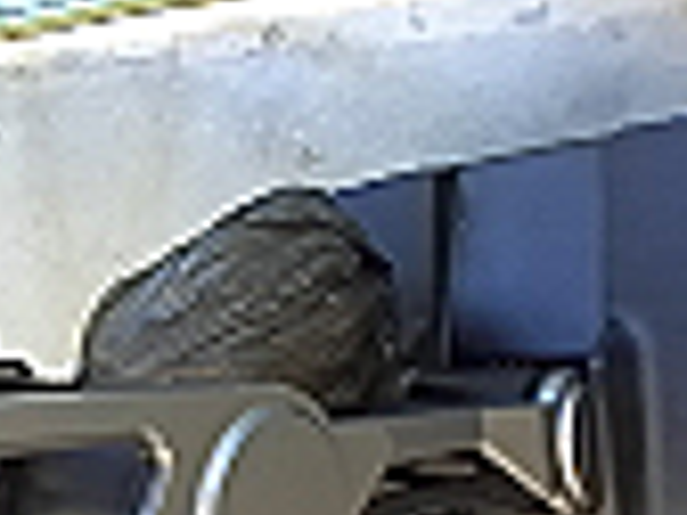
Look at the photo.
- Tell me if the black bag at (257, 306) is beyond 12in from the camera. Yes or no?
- yes
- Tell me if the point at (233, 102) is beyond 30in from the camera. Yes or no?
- yes
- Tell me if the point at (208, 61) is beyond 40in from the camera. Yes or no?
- yes
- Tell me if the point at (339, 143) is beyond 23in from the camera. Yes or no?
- yes
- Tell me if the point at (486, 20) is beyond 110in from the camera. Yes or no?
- no
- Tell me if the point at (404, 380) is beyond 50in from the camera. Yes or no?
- no
